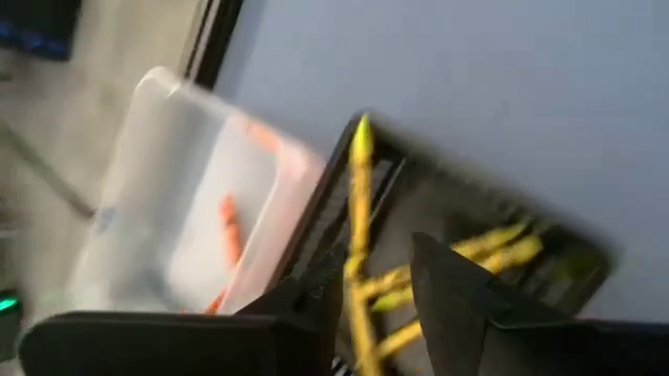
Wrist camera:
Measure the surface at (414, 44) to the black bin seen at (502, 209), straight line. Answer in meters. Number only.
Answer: 0.10
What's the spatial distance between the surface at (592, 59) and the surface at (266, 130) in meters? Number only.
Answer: 0.19
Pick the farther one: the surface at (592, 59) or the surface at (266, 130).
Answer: surface at (266, 130)
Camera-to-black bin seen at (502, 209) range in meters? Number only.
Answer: 0.16
